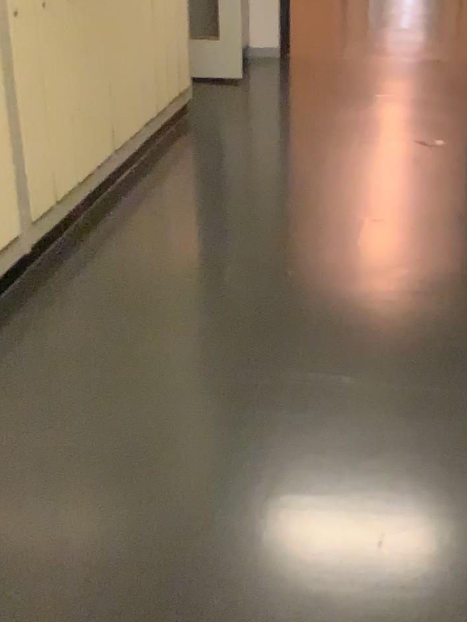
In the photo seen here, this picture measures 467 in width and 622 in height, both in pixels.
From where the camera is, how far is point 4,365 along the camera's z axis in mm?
3333

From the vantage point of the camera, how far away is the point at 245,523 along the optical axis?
8.17 ft

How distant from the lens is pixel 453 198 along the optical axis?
4.91 m

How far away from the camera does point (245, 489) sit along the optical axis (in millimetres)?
2632

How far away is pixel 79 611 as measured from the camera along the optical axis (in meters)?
2.19

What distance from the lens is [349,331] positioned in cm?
352

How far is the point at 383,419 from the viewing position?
9.63ft

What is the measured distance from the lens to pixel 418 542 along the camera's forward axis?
7.82 ft

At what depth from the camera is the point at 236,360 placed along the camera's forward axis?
3328 mm

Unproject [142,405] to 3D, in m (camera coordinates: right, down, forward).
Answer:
(-0.26, 0.27, 3.07)

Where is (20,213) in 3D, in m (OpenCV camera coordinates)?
(-0.81, -0.37, 4.02)
